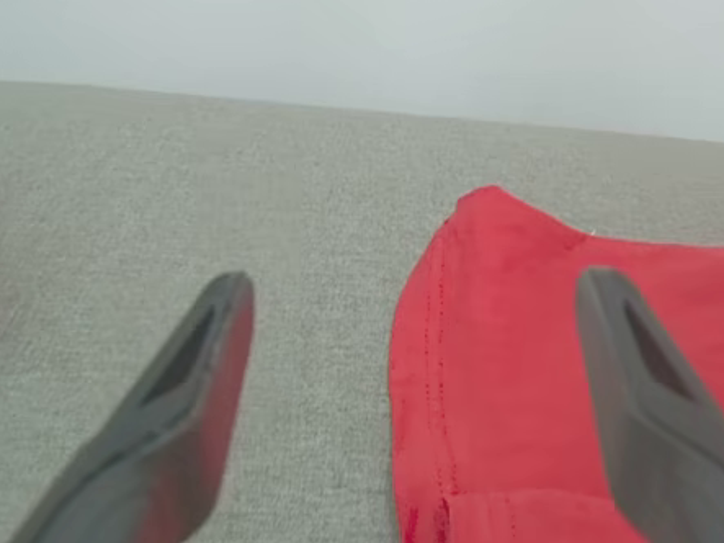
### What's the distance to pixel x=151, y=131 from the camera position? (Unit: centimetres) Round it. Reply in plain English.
Looking through the camera, pixel x=151, y=131 is about 41 centimetres away.

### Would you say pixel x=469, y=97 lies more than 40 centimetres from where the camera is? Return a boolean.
true

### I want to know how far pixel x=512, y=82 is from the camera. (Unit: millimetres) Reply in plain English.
In camera coordinates, pixel x=512, y=82 has a depth of 609 millimetres.

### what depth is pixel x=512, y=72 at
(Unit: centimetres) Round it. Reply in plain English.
Relative to the camera, pixel x=512, y=72 sits at a depth of 61 centimetres.

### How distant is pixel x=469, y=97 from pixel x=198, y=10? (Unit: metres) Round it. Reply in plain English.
The distance of pixel x=198, y=10 from pixel x=469, y=97 is about 0.21 metres.

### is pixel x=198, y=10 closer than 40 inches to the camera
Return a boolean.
true

